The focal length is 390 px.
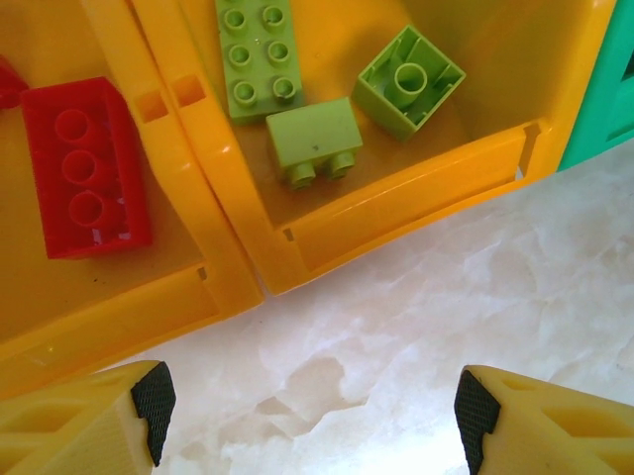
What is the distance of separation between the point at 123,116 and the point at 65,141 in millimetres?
23

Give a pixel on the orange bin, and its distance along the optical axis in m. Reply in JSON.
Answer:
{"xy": [100, 317], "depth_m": 0.119}

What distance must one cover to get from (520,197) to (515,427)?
138 millimetres

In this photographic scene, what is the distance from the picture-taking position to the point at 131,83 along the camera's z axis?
92mm

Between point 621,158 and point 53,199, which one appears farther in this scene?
point 621,158

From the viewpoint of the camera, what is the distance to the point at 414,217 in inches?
5.56

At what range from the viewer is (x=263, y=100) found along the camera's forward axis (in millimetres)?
162

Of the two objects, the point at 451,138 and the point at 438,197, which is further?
the point at 451,138

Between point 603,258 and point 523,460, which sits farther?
point 603,258

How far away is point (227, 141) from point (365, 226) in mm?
59

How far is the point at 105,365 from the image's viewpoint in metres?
0.132

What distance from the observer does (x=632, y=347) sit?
0.178 metres

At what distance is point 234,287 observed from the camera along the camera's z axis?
0.414 ft

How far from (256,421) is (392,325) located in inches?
2.81

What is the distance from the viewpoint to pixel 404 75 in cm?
15.7

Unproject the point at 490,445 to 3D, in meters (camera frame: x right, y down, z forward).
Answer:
(0.036, 0.041, 0.077)

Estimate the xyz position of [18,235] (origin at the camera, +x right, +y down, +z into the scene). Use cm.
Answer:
(-12.2, -0.2, 16.1)

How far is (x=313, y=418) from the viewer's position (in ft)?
0.544
